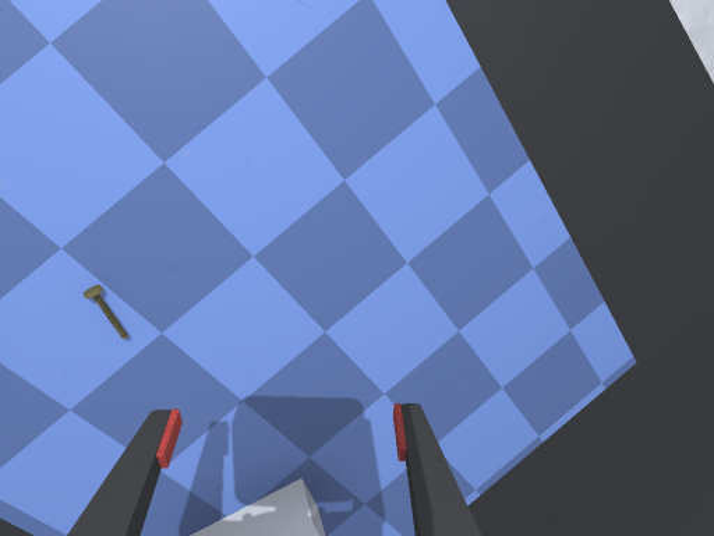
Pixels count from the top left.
From the lens, the point at [94, 397] is about 214 millimetres away.
The range offset of the point at [361, 522] beyond the bolt seen at [105, 309] is 89 millimetres.
In this photo, of the point at [353, 521] and the point at [347, 115], the one closer to the camera is the point at [347, 115].
The point at [234, 522] is at a depth of 252 millimetres.
